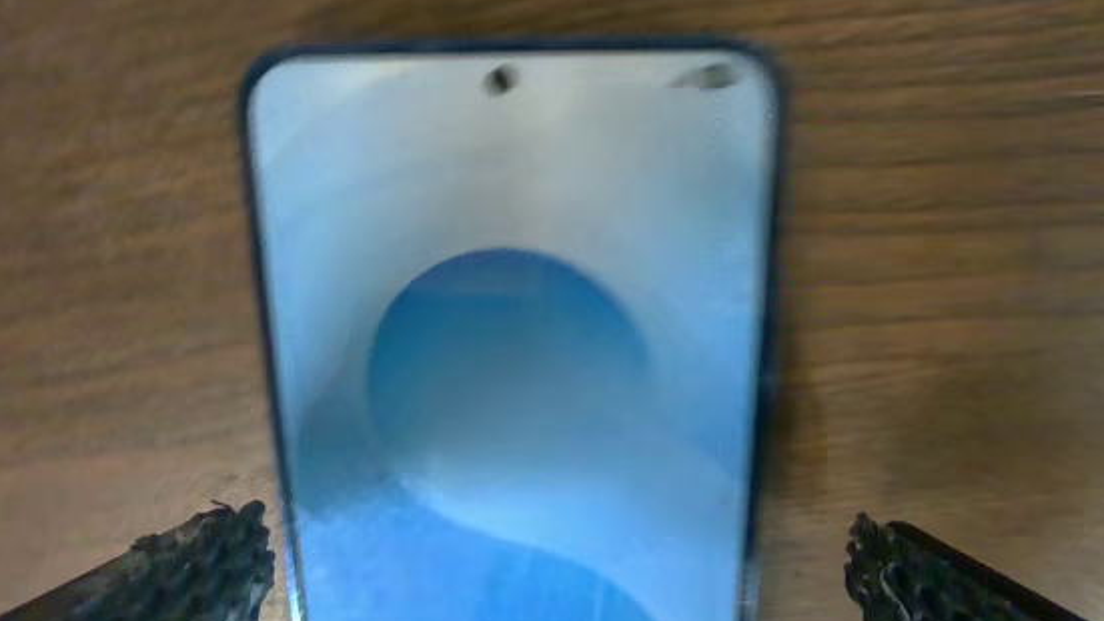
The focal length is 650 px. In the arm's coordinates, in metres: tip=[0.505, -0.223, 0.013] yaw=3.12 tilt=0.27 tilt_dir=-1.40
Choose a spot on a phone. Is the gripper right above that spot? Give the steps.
Phone: pixel (515, 189)
Spot straight below the gripper: (567, 532)
Gap right in the image ≈ -0.008 m
Gap up in the image ≈ 0.052 m
Image right, in the arm's axes = (cos(yaw), sin(yaw)) = (cos(3.12), sin(3.12)) = (-1.000, 0.022)
Image up, in the arm's axes = (-sin(yaw), cos(yaw)) = (-0.022, -1.000)
Move = gap right × image right + gap up × image up = -0.008 × (-1.000, 0.022) + 0.052 × (-0.022, -1.000) = (0.007, -0.052) m
New position = tip + move = (0.505, -0.223) + (0.007, -0.052) = (0.512, -0.275) m
Distance to move = √(0.007² + (-0.052)²) = 0.052 m
Lined up (within 0.02 m)? 0.052 ≥ 0.02, so no
